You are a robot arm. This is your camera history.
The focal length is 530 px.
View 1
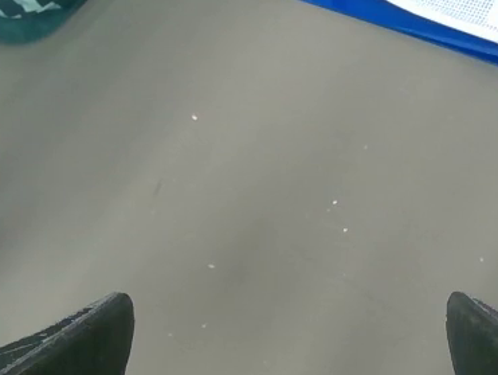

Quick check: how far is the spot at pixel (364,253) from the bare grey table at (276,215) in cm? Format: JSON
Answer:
{"value_cm": 6.6}
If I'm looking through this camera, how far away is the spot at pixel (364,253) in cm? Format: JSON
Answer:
{"value_cm": 33.1}
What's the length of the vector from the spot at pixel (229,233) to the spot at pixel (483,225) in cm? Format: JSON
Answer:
{"value_cm": 16.7}
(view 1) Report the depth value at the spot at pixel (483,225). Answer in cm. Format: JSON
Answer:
{"value_cm": 31.8}
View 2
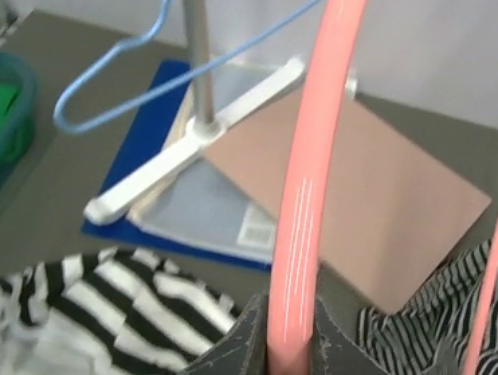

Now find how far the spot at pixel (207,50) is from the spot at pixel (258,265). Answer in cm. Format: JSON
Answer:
{"value_cm": 25.0}
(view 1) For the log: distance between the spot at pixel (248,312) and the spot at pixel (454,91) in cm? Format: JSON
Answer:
{"value_cm": 20.8}
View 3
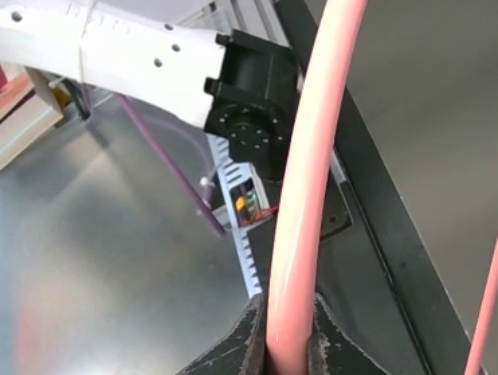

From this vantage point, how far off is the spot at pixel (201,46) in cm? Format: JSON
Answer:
{"value_cm": 42.5}
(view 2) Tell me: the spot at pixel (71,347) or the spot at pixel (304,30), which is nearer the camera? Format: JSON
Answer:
{"value": "spot at pixel (71,347)"}
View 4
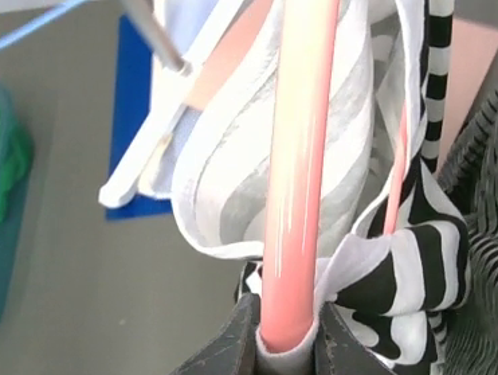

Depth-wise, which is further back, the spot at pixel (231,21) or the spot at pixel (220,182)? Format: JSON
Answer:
{"value": "spot at pixel (231,21)"}
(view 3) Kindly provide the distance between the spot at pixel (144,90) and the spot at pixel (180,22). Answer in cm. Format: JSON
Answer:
{"value_cm": 36.6}
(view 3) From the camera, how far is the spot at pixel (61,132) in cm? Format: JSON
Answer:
{"value_cm": 79.0}
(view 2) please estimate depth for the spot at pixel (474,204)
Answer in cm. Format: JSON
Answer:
{"value_cm": 66.5}
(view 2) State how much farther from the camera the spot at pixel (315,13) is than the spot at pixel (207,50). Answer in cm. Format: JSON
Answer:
{"value_cm": 11.9}
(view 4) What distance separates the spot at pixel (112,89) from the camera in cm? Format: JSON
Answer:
{"value_cm": 75.3}
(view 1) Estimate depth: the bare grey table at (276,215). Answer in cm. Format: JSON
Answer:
{"value_cm": 35.8}
